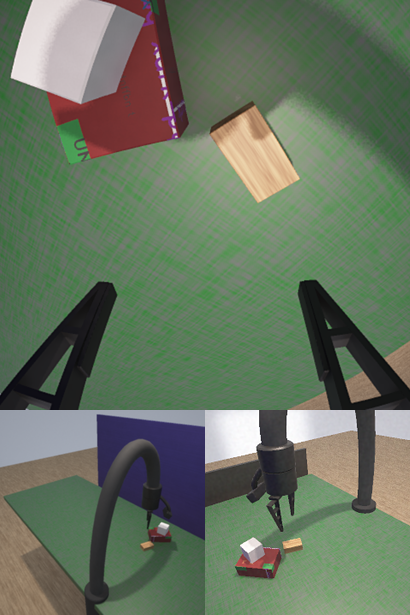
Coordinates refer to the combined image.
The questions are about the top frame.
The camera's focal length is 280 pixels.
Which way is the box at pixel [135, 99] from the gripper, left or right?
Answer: Left, as far as I can tell.
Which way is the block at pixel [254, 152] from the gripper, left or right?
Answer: Right, as far as I can tell.
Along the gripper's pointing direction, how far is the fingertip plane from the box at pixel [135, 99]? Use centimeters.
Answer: Roughly 8.0 cm ahead of the tips.
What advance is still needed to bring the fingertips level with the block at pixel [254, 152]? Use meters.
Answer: About 0.097 m along the axis.
